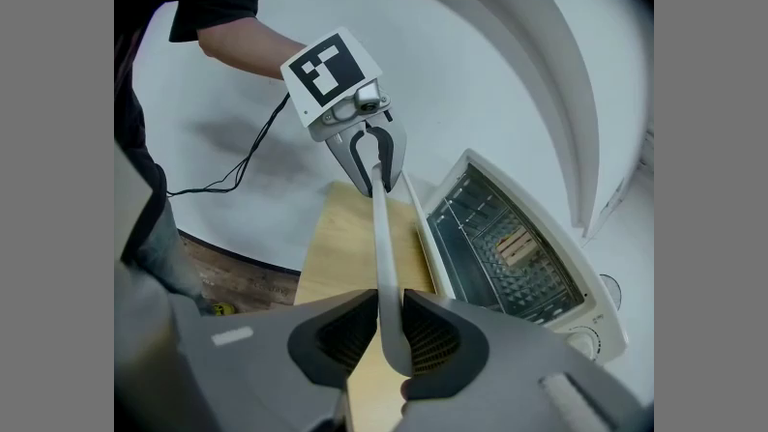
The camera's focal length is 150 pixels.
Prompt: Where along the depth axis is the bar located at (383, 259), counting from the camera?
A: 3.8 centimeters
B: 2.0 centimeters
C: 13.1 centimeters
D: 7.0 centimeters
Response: C

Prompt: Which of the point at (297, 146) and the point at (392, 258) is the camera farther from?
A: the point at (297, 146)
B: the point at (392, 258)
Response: A

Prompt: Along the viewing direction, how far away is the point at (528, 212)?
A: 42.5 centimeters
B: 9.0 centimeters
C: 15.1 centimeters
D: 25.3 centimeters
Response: C

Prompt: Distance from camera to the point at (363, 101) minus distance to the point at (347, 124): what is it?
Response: -2.7 centimeters

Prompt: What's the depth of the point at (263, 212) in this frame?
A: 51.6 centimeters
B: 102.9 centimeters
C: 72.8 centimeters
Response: A

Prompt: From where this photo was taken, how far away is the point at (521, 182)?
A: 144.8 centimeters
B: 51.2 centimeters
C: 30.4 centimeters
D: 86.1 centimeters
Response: B

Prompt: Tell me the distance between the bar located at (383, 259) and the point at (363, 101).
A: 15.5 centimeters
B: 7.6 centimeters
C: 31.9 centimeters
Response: A

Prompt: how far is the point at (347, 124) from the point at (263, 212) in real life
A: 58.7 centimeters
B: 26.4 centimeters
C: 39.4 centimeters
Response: A

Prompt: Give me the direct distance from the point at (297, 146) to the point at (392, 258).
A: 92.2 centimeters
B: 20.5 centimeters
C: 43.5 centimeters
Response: C

